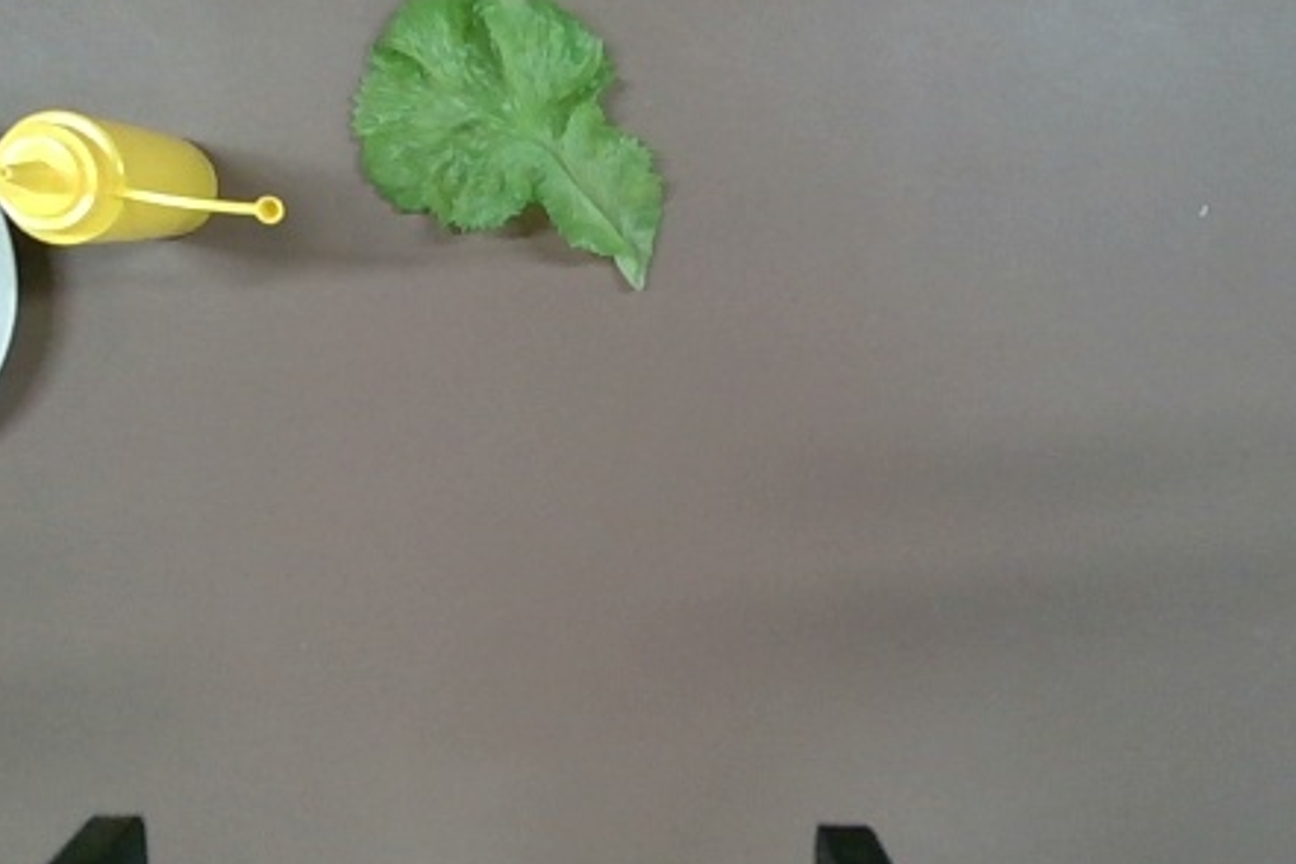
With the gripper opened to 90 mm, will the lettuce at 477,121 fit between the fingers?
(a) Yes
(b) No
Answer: b
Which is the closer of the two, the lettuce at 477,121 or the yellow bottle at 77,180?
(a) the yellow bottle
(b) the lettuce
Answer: a
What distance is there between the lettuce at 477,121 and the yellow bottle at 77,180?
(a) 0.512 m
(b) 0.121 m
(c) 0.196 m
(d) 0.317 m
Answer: c
